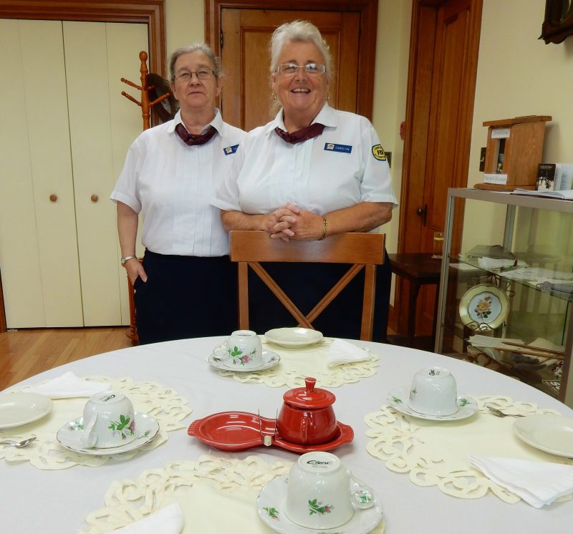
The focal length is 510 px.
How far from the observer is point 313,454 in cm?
62

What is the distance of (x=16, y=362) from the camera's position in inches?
121

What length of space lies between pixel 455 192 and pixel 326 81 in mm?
767

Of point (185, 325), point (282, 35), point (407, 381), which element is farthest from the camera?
point (185, 325)

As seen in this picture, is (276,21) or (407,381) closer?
(407,381)

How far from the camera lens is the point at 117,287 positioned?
3.64 meters

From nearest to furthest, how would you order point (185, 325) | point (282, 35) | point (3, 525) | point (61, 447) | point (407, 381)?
point (3, 525) < point (61, 447) < point (407, 381) < point (282, 35) < point (185, 325)

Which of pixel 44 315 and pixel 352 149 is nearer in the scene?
pixel 352 149

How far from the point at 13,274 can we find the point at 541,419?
3.61 meters

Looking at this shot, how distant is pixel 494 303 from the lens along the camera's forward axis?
2.00 metres

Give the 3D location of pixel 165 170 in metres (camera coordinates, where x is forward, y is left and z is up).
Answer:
(1.99, 0.47, 0.37)

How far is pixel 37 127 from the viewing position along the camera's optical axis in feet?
11.1

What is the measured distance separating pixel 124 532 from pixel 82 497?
0.11 metres

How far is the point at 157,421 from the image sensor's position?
83cm

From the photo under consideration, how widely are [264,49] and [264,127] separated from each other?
181 centimetres

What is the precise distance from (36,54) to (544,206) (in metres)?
3.19

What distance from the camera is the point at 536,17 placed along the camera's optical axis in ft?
6.68

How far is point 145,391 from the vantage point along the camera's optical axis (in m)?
0.96

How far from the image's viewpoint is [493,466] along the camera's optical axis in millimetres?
718

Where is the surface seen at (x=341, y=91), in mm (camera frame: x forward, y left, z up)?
(3428, -367, 1171)

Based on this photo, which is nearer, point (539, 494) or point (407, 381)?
point (539, 494)

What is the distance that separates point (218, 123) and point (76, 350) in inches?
79.1

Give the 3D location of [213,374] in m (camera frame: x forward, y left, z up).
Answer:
(1.05, 0.15, -0.22)
